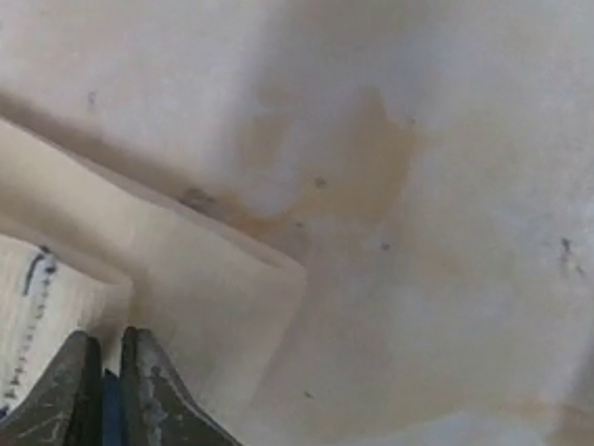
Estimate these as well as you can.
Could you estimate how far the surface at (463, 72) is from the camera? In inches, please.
5.2
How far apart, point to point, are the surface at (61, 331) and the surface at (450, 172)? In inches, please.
2.6
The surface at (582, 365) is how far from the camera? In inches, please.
5.8
